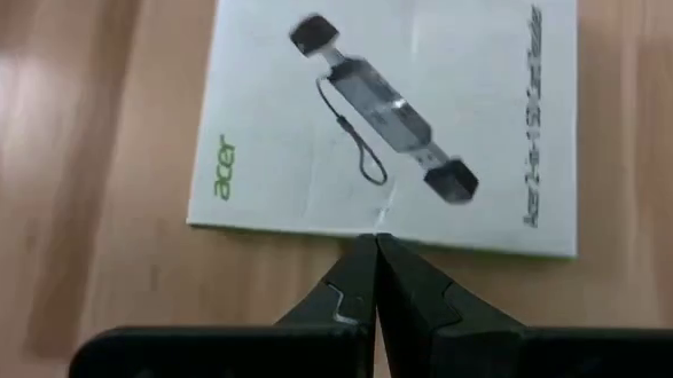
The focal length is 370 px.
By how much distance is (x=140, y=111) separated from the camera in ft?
0.458

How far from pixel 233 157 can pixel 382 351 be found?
8.1 centimetres

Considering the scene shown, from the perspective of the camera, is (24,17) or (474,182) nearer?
(474,182)

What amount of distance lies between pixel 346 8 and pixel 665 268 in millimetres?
134

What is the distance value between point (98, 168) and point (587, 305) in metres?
0.174

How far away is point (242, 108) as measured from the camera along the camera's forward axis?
0.129 m

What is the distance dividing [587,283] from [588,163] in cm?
3.9

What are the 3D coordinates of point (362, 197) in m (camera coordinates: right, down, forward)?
(0.009, 0.003, 0.119)

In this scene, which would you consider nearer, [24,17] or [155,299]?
[155,299]

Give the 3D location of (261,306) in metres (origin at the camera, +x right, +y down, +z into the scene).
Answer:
(-0.025, 0.039, 0.125)

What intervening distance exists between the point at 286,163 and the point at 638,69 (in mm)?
125

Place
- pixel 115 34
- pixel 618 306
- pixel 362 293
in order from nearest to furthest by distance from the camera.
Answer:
pixel 362 293
pixel 618 306
pixel 115 34

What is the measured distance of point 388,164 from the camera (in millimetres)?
120

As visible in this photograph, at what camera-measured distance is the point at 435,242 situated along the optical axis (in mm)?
116

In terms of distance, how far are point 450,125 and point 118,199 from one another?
0.119 meters

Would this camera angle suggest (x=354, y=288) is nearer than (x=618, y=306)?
Yes

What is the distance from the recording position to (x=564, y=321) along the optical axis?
0.114m

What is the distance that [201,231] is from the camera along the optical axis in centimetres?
13.1

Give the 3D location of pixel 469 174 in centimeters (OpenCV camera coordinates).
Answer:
(4.2, -0.5, 11.6)

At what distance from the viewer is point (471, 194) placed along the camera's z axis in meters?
0.115

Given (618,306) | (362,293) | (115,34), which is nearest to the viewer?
(362,293)

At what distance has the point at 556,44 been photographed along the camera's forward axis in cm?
12.0

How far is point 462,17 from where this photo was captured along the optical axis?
123 mm
